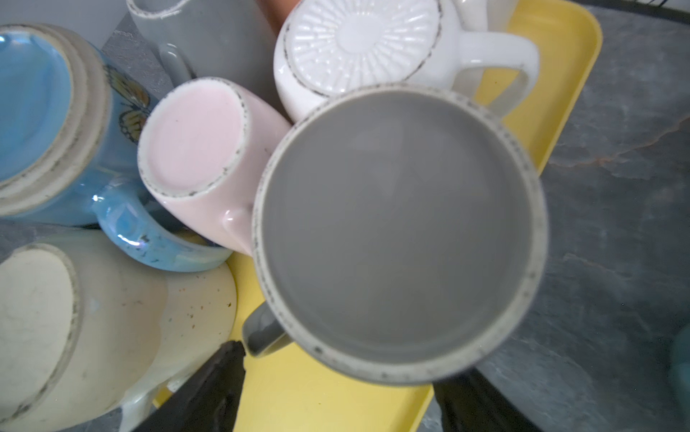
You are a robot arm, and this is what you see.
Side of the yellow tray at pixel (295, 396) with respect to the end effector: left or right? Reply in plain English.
To line up with the yellow tray at pixel (295, 396), the gripper must shift left.
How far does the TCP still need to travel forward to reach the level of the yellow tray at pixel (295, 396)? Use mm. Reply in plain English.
Looking down the gripper's axis, the fingertips are behind the yellow tray at pixel (295, 396) by 31mm.
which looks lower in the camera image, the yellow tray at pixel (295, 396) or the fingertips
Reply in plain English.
In the camera image, the yellow tray at pixel (295, 396) appears lower than the fingertips.
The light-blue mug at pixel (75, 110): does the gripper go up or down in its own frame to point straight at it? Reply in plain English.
To aim directly at the light-blue mug at pixel (75, 110), the end effector must shift, in its own frame, up.
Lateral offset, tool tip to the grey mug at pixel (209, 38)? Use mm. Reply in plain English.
Laterally, the grey mug at pixel (209, 38) lies away from the gripper tips by 65mm left.
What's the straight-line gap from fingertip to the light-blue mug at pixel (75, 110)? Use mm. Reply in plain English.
From the fingertips, the distance to the light-blue mug at pixel (75, 110) comes to 136mm.
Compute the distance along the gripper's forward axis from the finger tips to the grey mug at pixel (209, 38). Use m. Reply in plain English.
Depth-wise, along the approach, the grey mug at pixel (209, 38) lies in front of the fingers by 0.092m.
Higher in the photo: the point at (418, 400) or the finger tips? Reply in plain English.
In the photo, the finger tips appear higher than the point at (418, 400).
